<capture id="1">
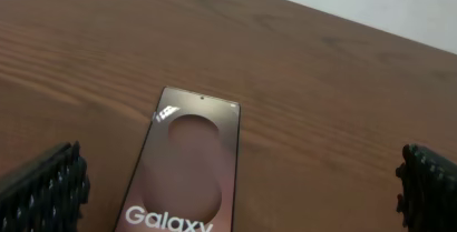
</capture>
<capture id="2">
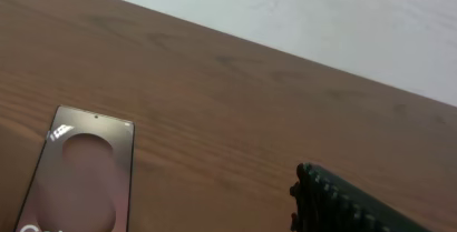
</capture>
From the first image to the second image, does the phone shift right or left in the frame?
left
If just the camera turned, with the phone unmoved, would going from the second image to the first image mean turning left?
yes
